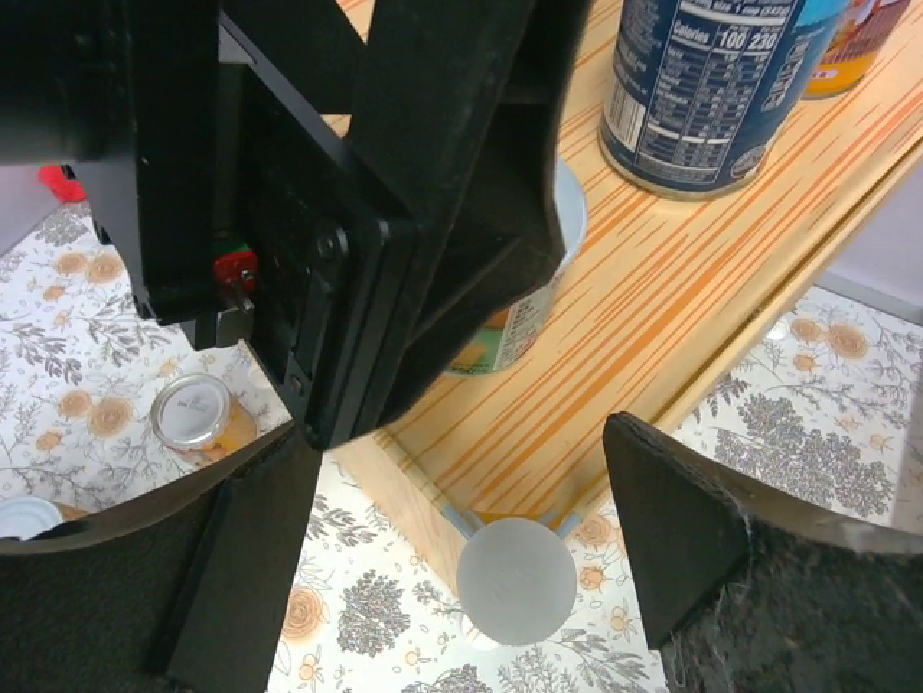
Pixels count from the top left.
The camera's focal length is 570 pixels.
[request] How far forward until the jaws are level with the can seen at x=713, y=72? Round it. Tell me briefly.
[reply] About 14 cm.
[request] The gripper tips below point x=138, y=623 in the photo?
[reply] No.
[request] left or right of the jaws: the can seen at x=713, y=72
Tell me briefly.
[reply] Easy: right.
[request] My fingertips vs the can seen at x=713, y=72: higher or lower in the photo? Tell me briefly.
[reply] The fingertips are lower in the photo.
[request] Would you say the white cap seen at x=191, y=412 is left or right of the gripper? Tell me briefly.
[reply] I'd say left.
